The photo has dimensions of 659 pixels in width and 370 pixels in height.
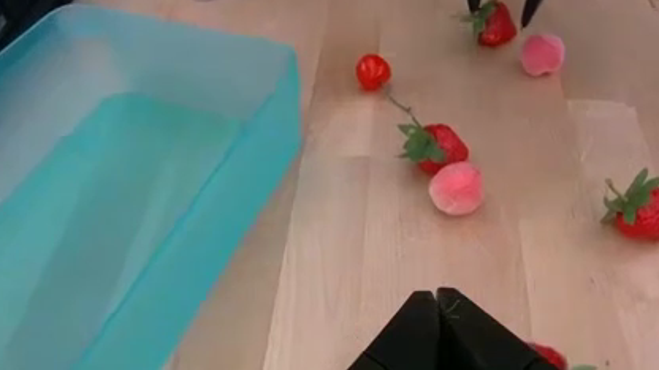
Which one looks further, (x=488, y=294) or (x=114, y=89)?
(x=114, y=89)

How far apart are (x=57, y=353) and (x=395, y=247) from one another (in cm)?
19.3

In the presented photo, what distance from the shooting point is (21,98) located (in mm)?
366

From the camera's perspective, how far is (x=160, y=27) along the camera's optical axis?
361mm

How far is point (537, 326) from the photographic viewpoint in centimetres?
26.0

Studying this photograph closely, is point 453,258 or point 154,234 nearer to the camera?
point 453,258

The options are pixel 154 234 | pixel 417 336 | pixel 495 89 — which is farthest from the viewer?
pixel 495 89

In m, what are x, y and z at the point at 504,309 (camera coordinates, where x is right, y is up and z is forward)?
(0.096, -0.068, 0.269)

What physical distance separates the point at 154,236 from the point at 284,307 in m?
0.100

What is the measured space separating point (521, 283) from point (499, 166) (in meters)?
0.088

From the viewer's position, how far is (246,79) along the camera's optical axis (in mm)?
358

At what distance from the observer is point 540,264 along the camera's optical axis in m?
0.283

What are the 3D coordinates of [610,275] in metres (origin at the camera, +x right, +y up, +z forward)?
(0.160, -0.052, 0.273)

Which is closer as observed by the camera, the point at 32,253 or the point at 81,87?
the point at 32,253

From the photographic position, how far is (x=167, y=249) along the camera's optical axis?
0.244m

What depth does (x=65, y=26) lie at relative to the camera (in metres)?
0.382

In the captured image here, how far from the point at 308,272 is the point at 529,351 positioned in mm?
235

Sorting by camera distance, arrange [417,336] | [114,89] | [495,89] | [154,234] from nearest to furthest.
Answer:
[417,336]
[154,234]
[495,89]
[114,89]

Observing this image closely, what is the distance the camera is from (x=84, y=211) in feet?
1.144

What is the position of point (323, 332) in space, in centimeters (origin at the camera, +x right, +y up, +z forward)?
(-0.2, -8.0, 27.4)

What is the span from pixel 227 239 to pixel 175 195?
0.231 feet

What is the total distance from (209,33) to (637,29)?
0.341 meters

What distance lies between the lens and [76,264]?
322 millimetres
